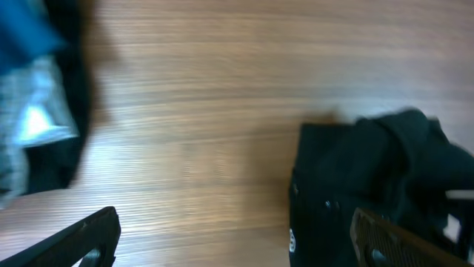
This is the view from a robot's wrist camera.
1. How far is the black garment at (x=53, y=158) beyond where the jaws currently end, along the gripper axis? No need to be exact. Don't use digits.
One hundred twenty-five millimetres
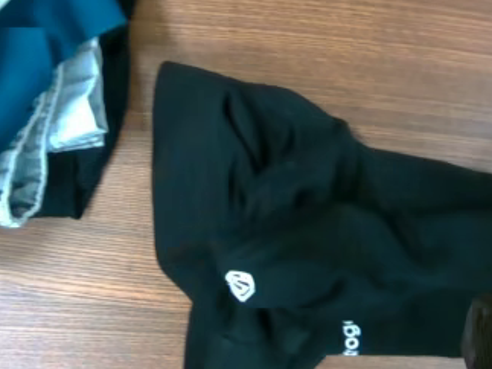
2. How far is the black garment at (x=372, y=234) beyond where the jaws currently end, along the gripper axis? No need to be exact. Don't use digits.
Two hundred twelve millimetres
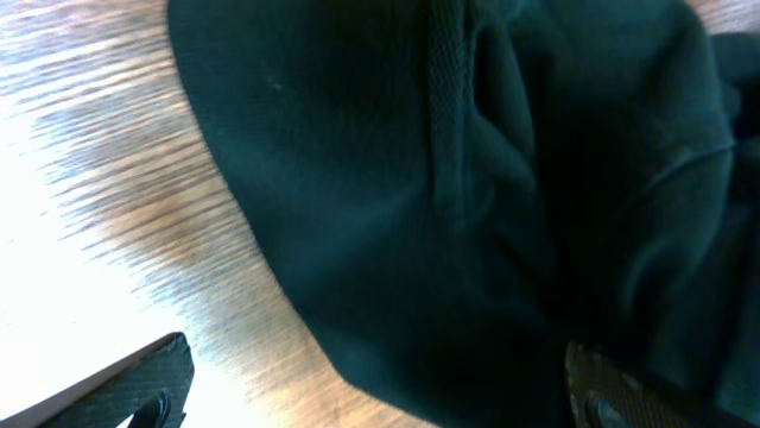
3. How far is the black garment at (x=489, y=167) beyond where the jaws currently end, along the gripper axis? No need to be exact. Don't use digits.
Fifty-five millimetres
